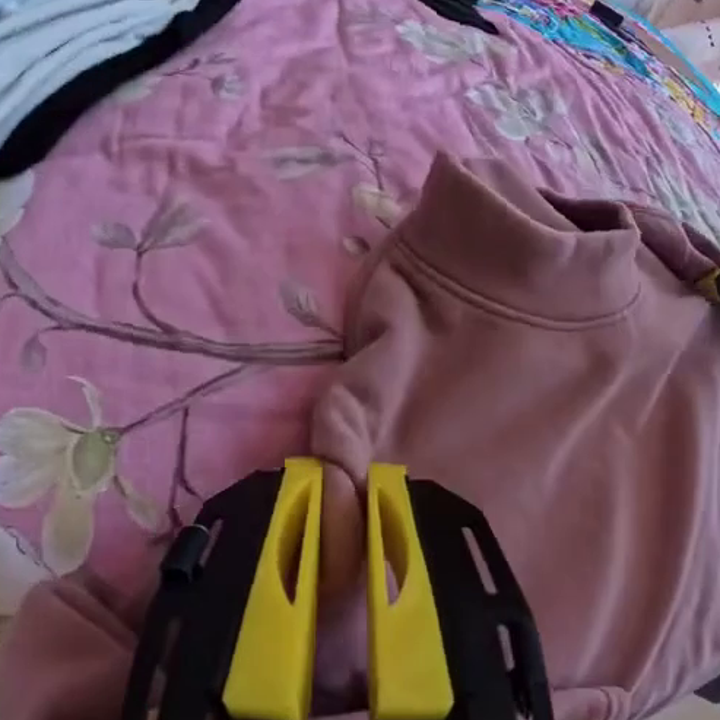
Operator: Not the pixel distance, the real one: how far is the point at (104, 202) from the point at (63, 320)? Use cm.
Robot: 8.9
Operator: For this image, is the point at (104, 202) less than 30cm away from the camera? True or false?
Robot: True.
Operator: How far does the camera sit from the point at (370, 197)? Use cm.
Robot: 25.2
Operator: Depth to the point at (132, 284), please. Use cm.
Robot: 19.6
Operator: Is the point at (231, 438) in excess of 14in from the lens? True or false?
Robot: False.
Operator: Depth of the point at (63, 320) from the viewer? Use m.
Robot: 0.178
